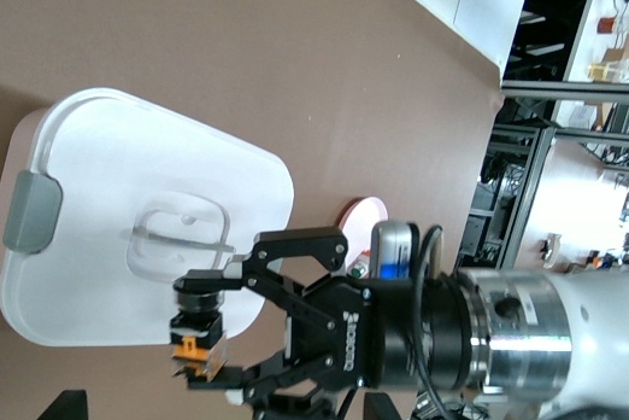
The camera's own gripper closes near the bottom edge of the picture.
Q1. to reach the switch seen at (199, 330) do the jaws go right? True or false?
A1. False

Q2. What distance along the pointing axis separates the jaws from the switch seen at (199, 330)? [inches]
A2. 6 in

